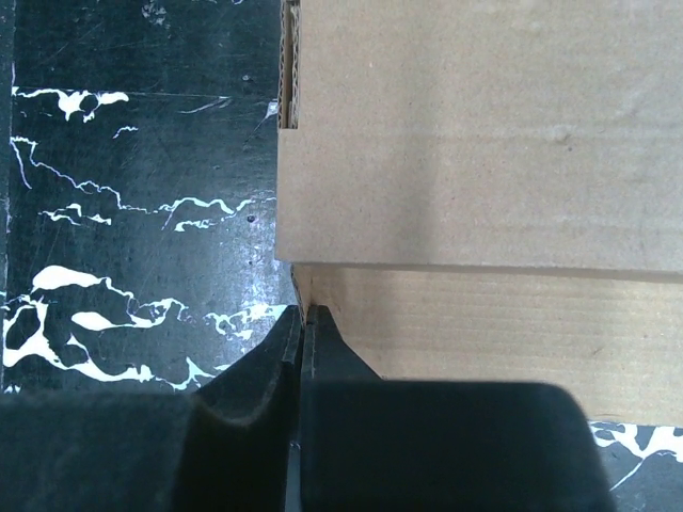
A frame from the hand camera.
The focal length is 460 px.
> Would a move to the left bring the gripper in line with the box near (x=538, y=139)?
no
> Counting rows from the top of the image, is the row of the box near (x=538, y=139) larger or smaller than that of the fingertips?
smaller
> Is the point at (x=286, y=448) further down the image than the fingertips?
yes
